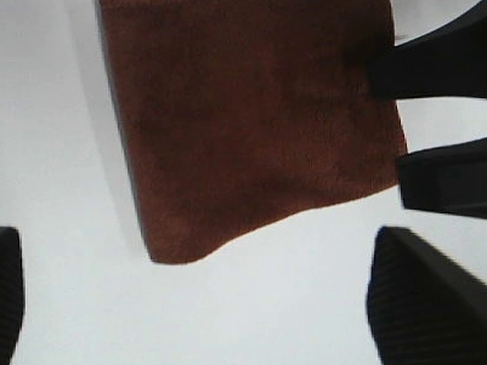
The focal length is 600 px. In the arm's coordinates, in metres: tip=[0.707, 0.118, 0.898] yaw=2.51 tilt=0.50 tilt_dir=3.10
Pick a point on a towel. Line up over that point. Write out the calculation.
Towel: at (255, 104)
Where the gripper would land: (34, 148)
Gap right in the picture ≈ 0.106 m
Gap up in the picture ≈ 0.019 m
Picture right, in the arm's axes = (cos(yaw), sin(yaw)) = (cos(2.51), sin(2.51)) = (-0.807, 0.590)
Picture up, in the arm's axes = (-sin(yaw), cos(yaw)) = (-0.590, -0.807)
Move = gap right * picture right + gap up * picture up = 0.106 * (-0.807, 0.590) + 0.019 * (-0.590, -0.807) = (-0.097, 0.047) m
Goal = tip + move = (0.707, 0.118) + (-0.097, 0.047) = (0.610, 0.165) m
Length of the move = sqrt((-0.097)^2 + 0.047^2) = 0.108 m
Already lined up (within 0.02 m)? 0.108 >= 0.02, so no
